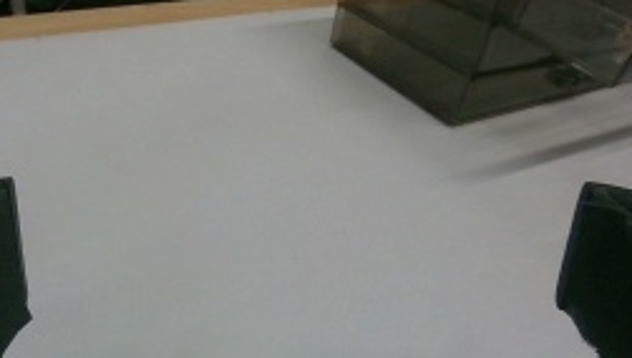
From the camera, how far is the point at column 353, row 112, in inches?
14in

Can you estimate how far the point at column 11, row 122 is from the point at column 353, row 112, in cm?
21cm

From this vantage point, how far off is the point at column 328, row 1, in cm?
56cm

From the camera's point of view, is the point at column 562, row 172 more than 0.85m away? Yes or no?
no

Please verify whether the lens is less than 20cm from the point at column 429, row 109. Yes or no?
no

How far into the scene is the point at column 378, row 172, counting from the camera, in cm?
31cm

